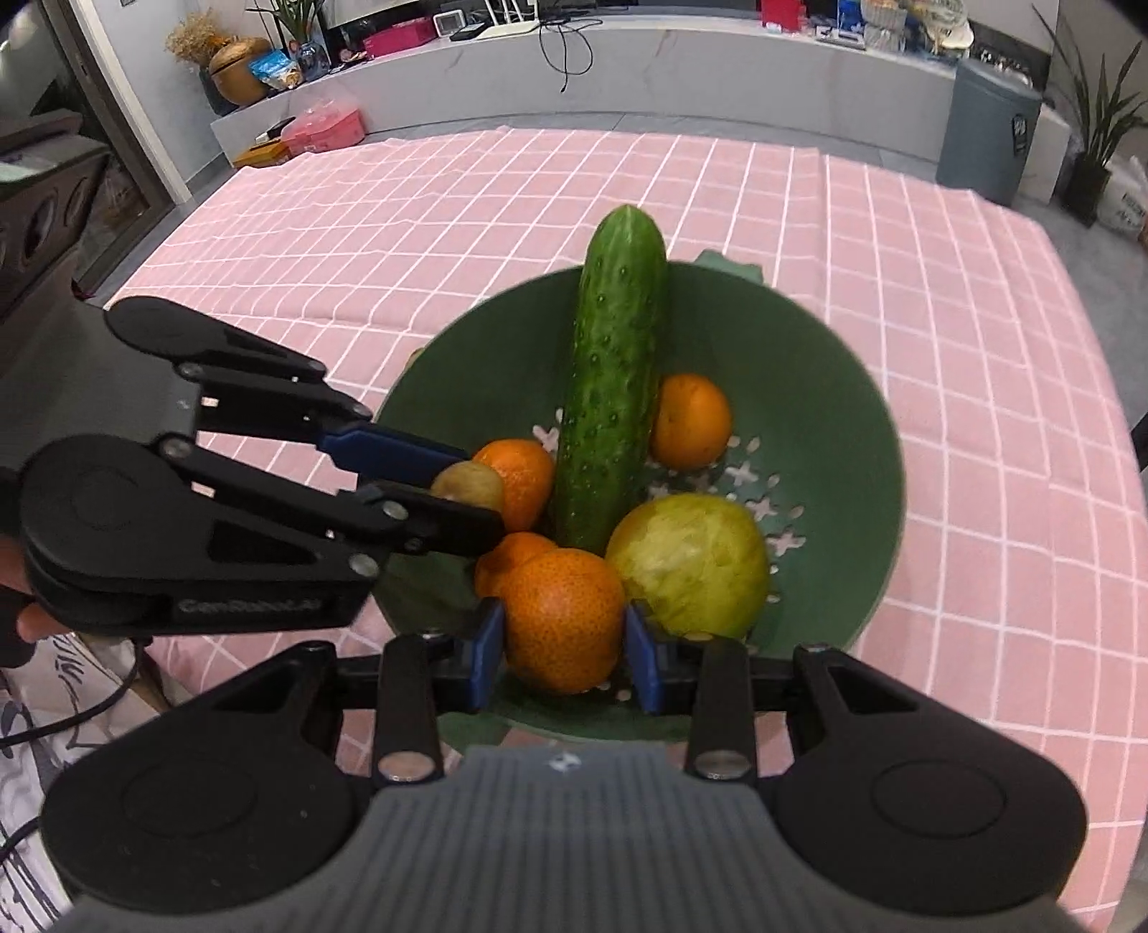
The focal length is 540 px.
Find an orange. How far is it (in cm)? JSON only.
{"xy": [564, 621], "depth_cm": 13.7}
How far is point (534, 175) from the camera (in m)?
0.436
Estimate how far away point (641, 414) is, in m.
0.208
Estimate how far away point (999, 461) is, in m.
0.225
